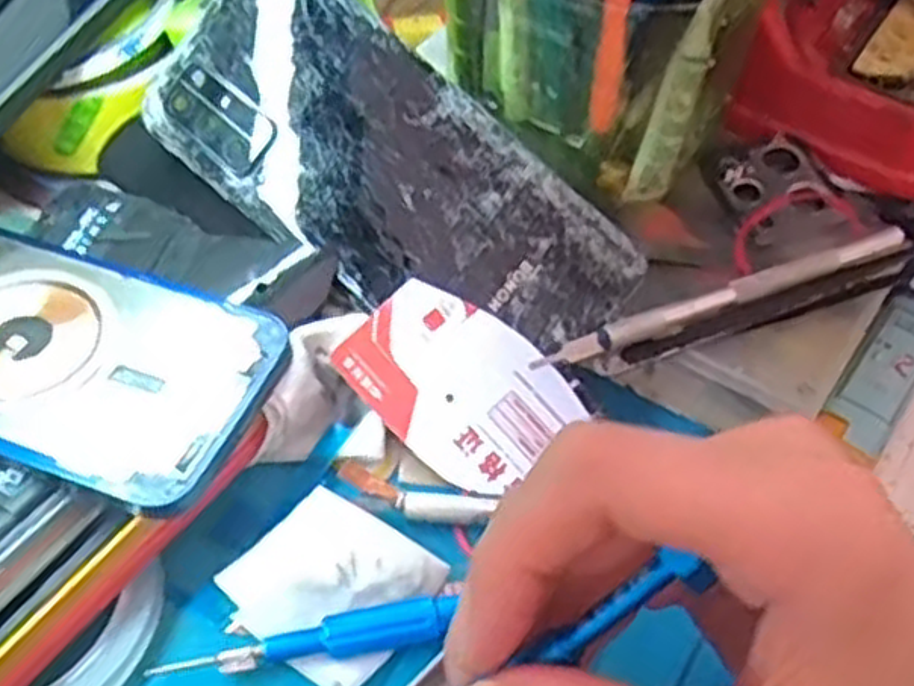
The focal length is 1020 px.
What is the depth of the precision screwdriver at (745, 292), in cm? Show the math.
Edge pixels: (535, 370), (911, 244)
Physical span parallel to the image plane: about 12.2 cm
Span in the image = sqrt((911 - 535)^2 + (370 - 244)^2) = 397 px
Depth = focal length * physical span / span in the image = 1020 * 12.2 / 397 = 31.3 cm
